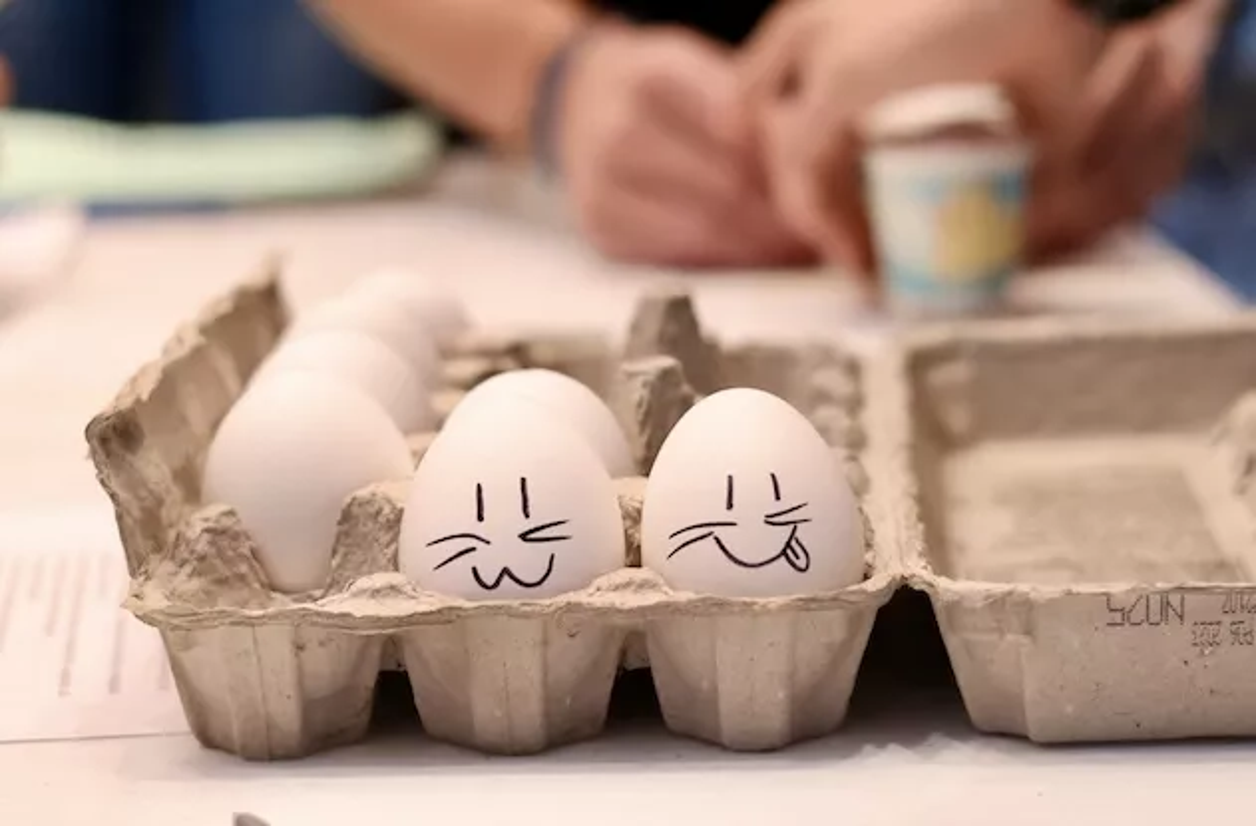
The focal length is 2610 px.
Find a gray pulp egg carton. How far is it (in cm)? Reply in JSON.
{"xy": [464, 643], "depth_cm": 53.3}
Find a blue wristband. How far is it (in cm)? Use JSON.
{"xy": [552, 104], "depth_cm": 97.9}
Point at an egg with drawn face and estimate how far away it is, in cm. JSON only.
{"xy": [510, 510], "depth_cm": 53.3}
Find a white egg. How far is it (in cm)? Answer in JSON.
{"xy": [749, 504], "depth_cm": 53.3}
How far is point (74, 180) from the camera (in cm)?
107.3
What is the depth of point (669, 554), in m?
0.536
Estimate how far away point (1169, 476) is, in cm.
65.2
